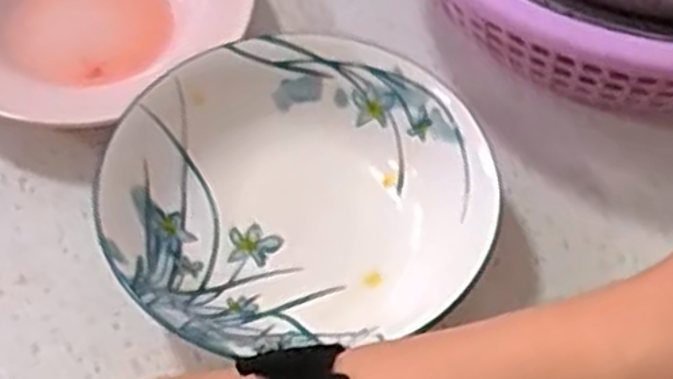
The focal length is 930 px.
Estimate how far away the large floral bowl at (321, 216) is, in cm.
43.3
